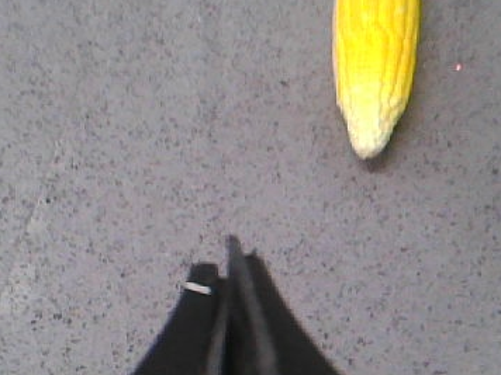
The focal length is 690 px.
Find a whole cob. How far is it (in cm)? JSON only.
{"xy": [377, 33], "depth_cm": 38.5}
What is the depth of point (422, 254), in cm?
33.9
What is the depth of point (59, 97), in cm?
41.3
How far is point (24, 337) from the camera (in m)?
0.313
